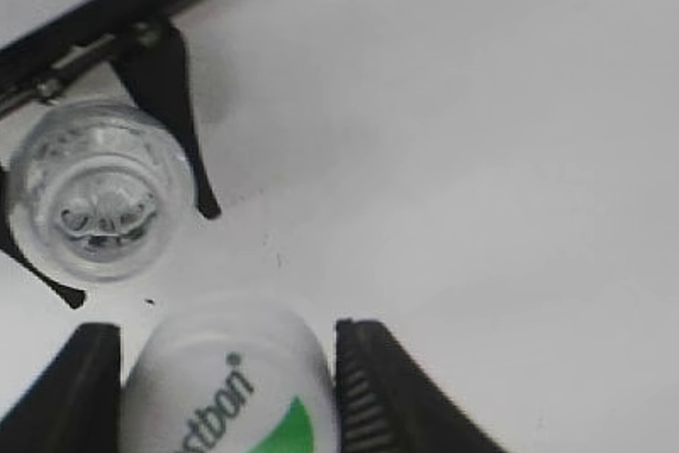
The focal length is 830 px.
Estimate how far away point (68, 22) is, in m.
0.260
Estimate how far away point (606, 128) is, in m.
0.397
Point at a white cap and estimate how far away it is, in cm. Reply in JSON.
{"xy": [230, 416], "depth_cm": 10.6}
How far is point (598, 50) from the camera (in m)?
0.395
